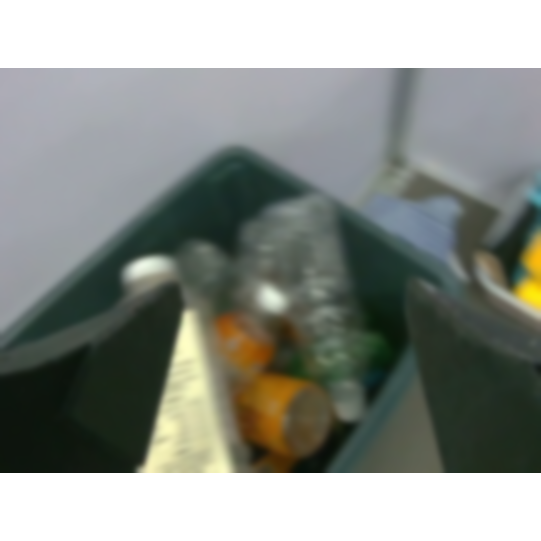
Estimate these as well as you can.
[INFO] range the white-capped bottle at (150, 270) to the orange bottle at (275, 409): 15.9 cm
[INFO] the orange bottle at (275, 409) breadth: 8.8 cm
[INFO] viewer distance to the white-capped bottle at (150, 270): 32.3 cm
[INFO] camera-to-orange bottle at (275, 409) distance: 32.3 cm
